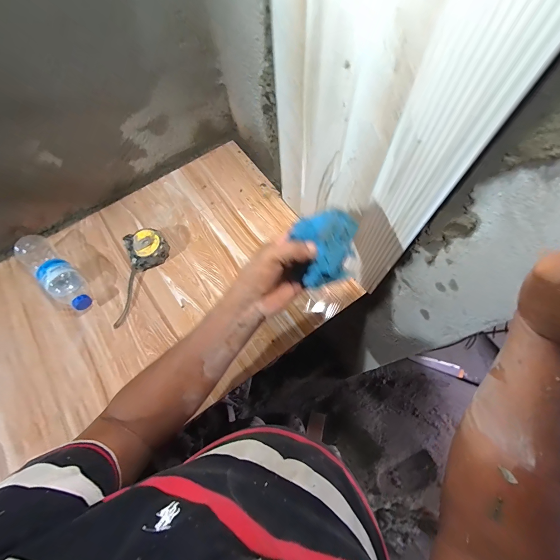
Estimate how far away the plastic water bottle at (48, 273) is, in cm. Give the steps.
Endpoints: (19, 238), (87, 309)
True size ~ 20.5 cm
Size in the image = sqrt((87 - 19)**2 + (309 - 238)**2) = 98 px
Focal length ~ 280 px
Depth = focal length * true size / size in the image = 280 * 20.5 / 98 = 58.6 cm
